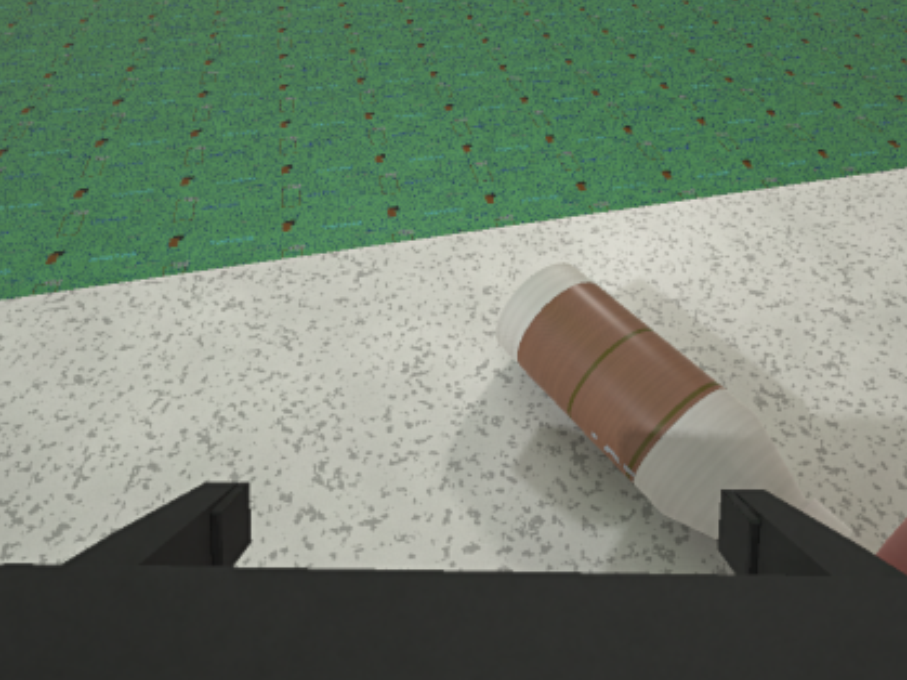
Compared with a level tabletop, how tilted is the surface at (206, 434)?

0°.

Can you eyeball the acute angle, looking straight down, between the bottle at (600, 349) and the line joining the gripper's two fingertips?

53°.

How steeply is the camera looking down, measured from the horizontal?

50°.

